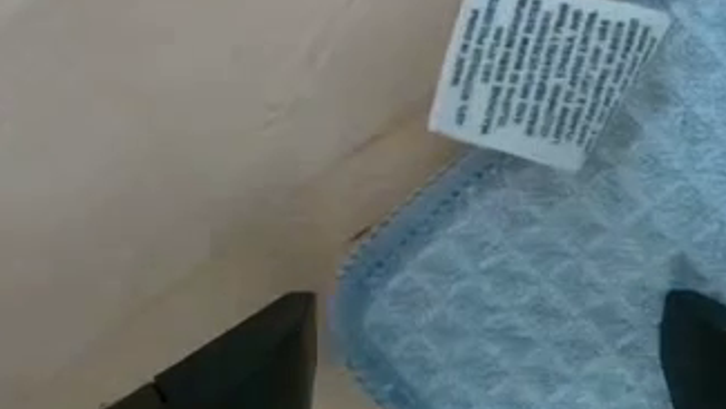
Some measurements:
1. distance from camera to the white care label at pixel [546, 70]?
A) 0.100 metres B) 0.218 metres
A)
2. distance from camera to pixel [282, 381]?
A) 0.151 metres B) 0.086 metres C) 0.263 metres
B)
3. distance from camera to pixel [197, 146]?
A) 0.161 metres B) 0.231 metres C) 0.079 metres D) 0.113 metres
D)
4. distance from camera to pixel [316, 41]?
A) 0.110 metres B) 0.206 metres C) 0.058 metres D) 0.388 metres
A)
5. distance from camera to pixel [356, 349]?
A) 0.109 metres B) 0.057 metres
A)
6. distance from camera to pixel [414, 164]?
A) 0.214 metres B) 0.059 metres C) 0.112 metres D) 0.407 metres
C)
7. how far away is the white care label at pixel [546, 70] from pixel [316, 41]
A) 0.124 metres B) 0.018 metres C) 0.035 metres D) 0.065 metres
C)
